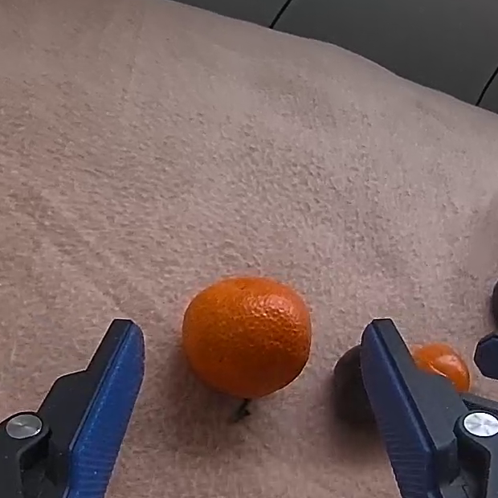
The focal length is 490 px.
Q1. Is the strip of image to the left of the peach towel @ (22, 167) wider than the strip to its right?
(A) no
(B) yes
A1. (A)

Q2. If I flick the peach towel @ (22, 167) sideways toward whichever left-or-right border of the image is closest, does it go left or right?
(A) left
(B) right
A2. (A)

